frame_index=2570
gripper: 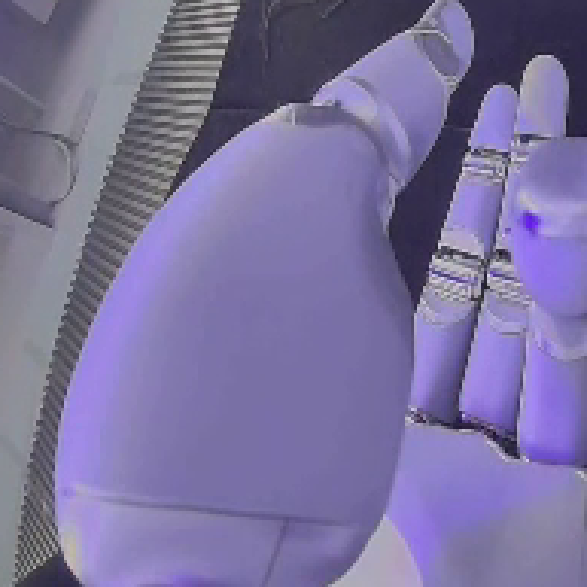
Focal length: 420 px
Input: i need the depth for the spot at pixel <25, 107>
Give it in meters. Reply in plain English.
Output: Close to 1.63 meters.
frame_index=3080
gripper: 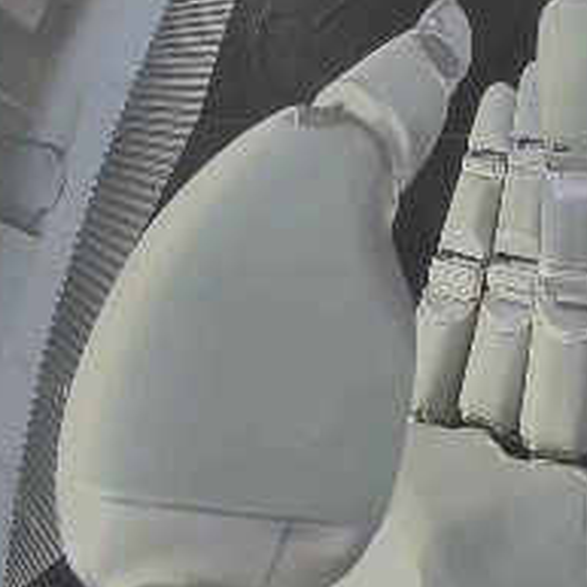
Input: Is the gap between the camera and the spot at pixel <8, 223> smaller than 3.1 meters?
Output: Yep
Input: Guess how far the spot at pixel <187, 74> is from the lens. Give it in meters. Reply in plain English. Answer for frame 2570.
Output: About 1.29 meters.
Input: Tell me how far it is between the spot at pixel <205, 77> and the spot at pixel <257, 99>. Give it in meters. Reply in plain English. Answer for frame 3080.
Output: ~0.29 meters
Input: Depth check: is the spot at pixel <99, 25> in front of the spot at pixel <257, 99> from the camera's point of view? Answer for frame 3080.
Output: Nope
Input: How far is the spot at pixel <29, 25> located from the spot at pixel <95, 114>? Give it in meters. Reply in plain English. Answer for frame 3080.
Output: It comes to 0.63 meters.
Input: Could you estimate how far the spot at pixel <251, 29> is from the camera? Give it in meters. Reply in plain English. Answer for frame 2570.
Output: Around 1.12 meters.
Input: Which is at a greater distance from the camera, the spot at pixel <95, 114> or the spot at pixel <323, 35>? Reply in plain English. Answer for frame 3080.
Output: Farther: the spot at pixel <95, 114>
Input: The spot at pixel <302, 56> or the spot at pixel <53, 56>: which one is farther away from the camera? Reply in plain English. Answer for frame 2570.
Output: The spot at pixel <53, 56> sits farther back.
